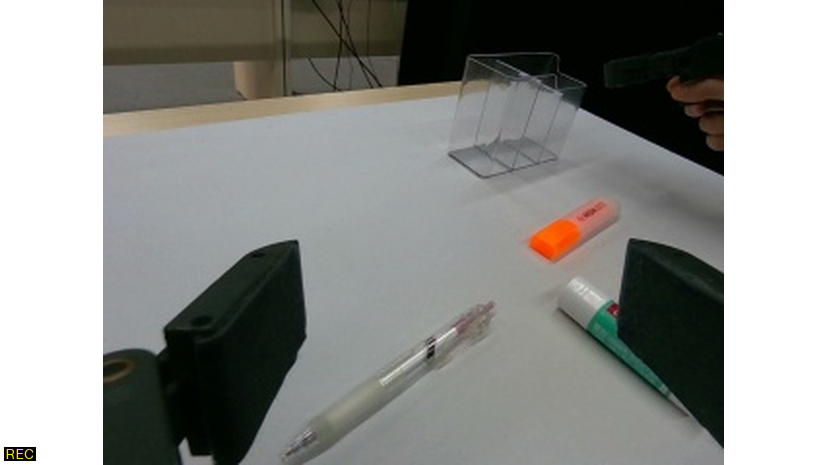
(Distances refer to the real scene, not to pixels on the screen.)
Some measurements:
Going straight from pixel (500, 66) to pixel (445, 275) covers twenty-three centimetres.
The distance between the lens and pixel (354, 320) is twenty-five centimetres.
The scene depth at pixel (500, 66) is forty-one centimetres.
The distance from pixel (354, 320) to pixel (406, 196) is fifteen centimetres.
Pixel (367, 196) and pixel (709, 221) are thirty-five centimetres apart.
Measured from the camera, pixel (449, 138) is forty-nine centimetres away.
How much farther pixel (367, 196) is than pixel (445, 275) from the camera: seven centimetres.
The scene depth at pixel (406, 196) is thirty-seven centimetres.
